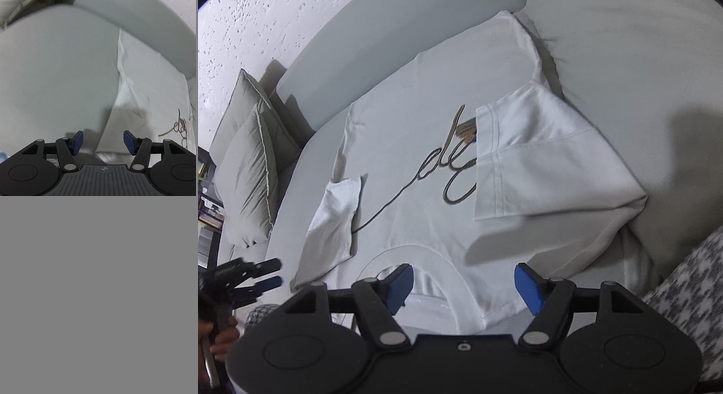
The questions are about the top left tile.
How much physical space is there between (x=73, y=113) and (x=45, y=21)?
1.184 feet

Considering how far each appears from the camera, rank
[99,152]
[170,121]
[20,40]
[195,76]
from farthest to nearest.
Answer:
[195,76] > [170,121] > [20,40] > [99,152]

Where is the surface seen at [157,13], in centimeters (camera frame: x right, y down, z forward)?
(27.6, -41.6, 38.9)

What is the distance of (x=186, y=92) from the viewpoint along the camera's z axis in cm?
46.8

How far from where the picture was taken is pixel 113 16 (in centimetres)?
44.8

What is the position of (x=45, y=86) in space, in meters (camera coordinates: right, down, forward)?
(-0.108, -0.026, 0.222)

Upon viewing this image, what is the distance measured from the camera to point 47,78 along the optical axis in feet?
0.76

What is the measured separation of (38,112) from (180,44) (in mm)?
662

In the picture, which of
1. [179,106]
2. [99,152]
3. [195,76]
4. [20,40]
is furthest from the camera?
[195,76]

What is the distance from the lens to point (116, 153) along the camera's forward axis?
18.8cm

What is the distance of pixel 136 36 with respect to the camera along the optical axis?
483 millimetres

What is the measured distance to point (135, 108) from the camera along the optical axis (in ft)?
0.87

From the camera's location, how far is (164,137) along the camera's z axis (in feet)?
0.87

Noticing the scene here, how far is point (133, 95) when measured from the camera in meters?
0.28

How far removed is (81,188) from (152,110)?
0.30 metres

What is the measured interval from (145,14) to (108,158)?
1.938ft

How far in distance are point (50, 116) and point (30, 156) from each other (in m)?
0.14

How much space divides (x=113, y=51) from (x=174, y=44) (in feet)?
1.22

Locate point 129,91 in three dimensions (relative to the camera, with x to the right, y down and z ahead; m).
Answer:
(0.077, -0.015, 0.282)

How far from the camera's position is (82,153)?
0.18 metres

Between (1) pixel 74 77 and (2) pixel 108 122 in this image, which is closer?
(2) pixel 108 122

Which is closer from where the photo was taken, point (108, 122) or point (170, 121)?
point (108, 122)
